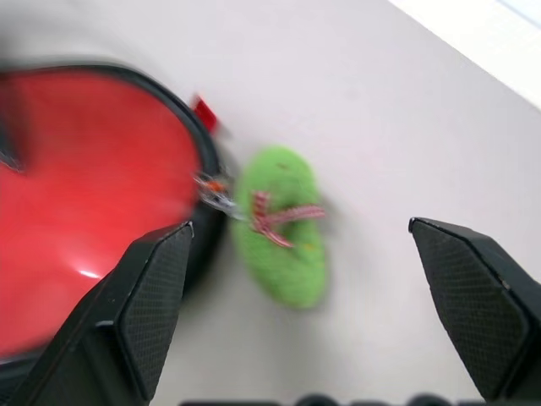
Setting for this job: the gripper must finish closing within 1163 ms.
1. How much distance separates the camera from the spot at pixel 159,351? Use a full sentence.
The camera depth at the spot at pixel 159,351 is 7.5 centimeters.
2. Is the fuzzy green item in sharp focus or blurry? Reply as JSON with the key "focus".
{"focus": "blurry"}
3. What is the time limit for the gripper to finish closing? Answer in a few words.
1163 ms
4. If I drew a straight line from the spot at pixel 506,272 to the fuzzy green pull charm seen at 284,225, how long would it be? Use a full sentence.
The spot at pixel 506,272 and the fuzzy green pull charm seen at 284,225 are 11.8 centimeters apart.
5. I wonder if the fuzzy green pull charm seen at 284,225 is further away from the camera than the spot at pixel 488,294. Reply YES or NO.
YES
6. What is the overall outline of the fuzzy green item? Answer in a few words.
A rounded, elongated oval
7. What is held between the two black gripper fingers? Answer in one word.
Nothing
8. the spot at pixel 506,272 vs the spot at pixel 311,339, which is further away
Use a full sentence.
Out of the spot at pixel 506,272 and the spot at pixel 311,339, the one further from the camera is the spot at pixel 311,339.
